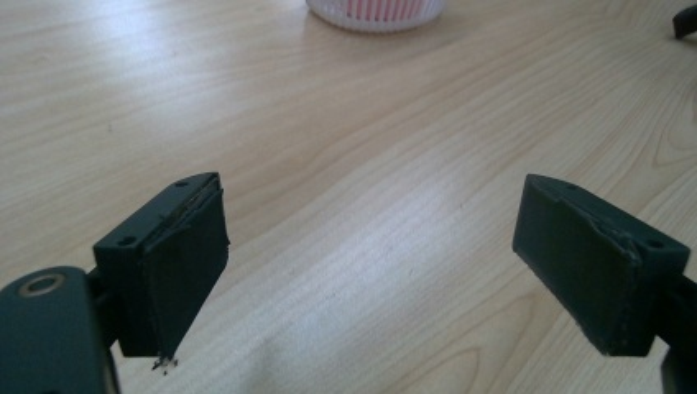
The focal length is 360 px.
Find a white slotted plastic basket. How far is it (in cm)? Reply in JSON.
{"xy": [403, 20], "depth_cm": 27.8}
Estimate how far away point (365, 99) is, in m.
0.238
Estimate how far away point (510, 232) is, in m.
0.184
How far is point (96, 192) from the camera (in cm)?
17.7
